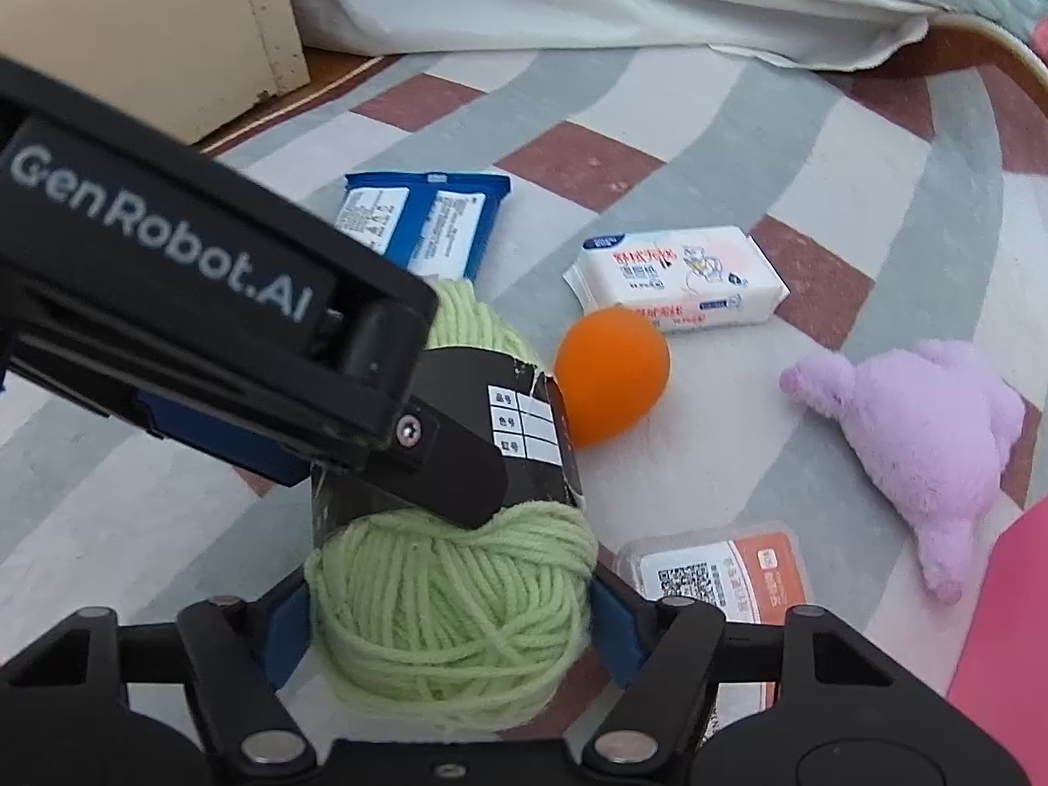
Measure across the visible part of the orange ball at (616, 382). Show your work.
Real span: about 4.2 cm
Edge pixels: (598, 309), (628, 429)
Span in the image = sqrt((628 - 598)^2 + (429 - 309)^2) = 124 px
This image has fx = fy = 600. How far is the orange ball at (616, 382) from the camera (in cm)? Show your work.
Depth = focal length * real span / span in the image = 600 * 4.2 / 124 = 20.3 cm
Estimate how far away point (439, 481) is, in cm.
10.7
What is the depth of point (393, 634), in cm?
11.1
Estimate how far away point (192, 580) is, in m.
0.20
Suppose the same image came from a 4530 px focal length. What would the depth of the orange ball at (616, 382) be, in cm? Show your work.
Depth = focal length * real span / span in the image = 4530 * 4.2 / 124 = 153.4 cm
